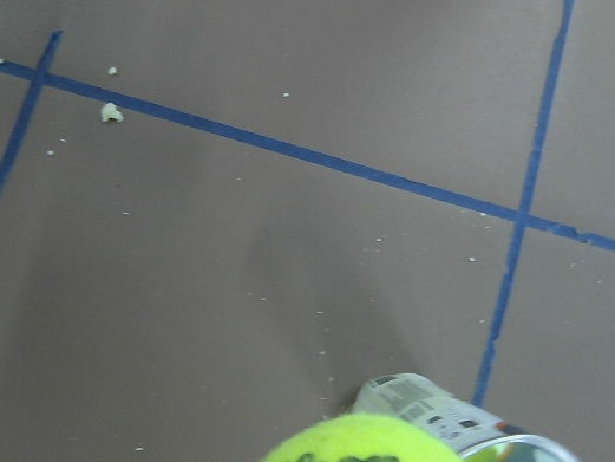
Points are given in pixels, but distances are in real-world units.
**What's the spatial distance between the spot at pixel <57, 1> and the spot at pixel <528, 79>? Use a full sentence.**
Measured point to point, the spot at pixel <57, 1> and the spot at pixel <528, 79> are 38.8cm apart.

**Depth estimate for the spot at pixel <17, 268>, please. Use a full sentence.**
The distance between the lens and the spot at pixel <17, 268> is 41.3cm.

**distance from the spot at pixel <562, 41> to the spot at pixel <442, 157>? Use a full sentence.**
The distance of the spot at pixel <562, 41> from the spot at pixel <442, 157> is about 15.1cm.

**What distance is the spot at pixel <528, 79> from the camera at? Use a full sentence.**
From the viewpoint of this photo, the spot at pixel <528, 79> is 46.3cm away.

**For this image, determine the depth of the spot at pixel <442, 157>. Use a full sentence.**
In this image, the depth of the spot at pixel <442, 157> is roughly 44.9cm.

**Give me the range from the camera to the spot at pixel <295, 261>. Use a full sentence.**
The distance between the lens and the spot at pixel <295, 261> is 43.0cm.

